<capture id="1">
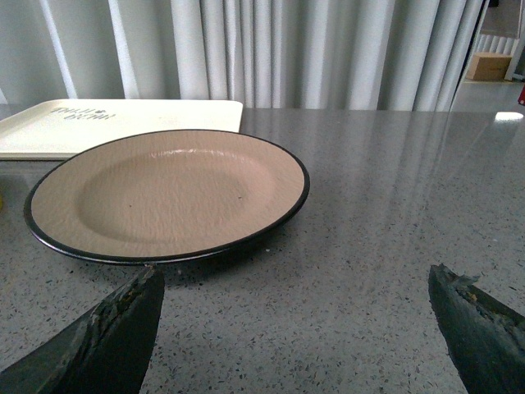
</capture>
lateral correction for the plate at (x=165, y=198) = Left: 9.9 cm
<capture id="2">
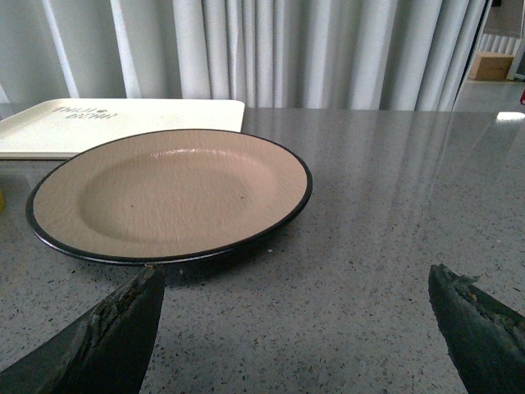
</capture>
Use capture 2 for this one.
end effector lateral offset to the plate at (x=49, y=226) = Left: 15.1 cm
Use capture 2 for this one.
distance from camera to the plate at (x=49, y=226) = 21.7 cm
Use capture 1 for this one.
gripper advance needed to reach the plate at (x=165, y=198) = 18.9 cm
